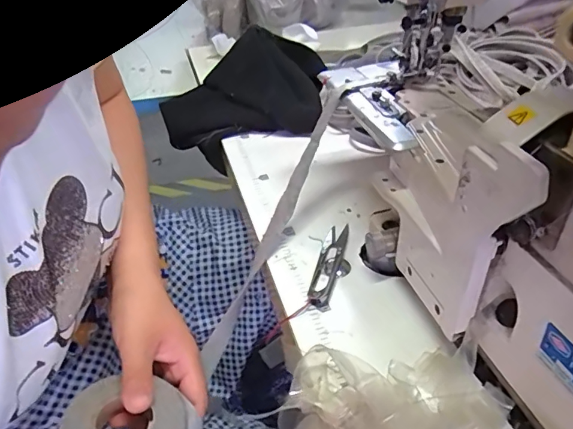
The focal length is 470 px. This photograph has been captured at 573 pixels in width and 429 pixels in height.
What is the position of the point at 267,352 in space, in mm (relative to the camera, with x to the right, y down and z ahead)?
(-19, 136, 465)

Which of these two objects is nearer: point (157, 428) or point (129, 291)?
point (157, 428)

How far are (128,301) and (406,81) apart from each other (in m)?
0.313

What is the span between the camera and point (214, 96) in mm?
625

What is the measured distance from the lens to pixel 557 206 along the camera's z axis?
9.03 inches

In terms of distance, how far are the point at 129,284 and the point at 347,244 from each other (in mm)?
195

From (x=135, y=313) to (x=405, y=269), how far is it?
0.720 ft

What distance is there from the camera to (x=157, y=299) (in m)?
0.396

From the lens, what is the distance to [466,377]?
1.069 ft

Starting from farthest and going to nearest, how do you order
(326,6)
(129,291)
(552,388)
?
(326,6), (129,291), (552,388)

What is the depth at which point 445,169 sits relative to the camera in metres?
0.321

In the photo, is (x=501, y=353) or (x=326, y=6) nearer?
(x=501, y=353)

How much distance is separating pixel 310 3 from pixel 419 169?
637mm

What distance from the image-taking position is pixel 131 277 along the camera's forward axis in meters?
0.395

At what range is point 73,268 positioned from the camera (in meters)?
0.333

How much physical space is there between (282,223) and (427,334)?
15.9 cm

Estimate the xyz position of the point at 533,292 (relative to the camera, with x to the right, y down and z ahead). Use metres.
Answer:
(0.140, 0.044, 0.267)

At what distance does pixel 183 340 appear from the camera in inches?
15.11

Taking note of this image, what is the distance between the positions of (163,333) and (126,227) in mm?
100

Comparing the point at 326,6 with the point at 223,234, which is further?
the point at 326,6

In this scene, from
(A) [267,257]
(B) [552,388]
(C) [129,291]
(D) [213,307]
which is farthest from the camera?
(D) [213,307]

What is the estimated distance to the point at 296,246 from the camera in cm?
44.3

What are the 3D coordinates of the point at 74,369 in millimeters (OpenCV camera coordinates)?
(-197, 143, 436)
